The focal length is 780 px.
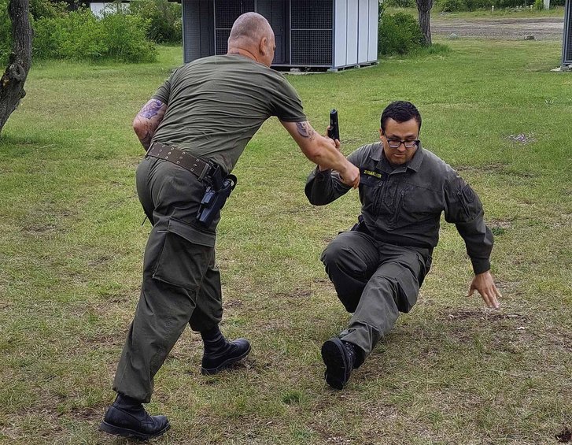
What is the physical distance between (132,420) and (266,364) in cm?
100

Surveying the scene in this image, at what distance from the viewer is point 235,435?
337cm

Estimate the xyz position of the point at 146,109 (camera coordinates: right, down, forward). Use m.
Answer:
(-0.66, -0.54, 3.72)

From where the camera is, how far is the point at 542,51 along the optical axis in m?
27.1

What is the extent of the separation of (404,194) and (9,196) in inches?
202

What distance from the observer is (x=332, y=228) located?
6.69m

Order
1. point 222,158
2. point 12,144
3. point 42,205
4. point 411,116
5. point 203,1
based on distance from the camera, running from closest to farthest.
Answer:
point 222,158
point 411,116
point 42,205
point 12,144
point 203,1

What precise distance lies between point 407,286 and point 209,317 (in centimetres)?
103

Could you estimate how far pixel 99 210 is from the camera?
7.40m

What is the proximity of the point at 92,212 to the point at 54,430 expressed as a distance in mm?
4114

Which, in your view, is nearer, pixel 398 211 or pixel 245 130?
pixel 245 130

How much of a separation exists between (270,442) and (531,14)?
172 ft

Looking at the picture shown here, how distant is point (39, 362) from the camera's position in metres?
4.11

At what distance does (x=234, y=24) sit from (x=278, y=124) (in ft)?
31.3

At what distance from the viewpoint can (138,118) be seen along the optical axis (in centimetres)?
372

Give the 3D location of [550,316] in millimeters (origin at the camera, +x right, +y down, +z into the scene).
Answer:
(1563, 554, 4633)

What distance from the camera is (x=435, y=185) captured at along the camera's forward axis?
4113mm

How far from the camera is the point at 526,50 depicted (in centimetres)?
2773

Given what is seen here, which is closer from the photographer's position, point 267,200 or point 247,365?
point 247,365

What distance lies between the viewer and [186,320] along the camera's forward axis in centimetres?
339

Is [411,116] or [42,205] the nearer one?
[411,116]

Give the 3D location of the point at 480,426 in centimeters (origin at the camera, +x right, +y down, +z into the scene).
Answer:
(84, 88, 340)

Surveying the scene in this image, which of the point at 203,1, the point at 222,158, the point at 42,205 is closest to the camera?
the point at 222,158
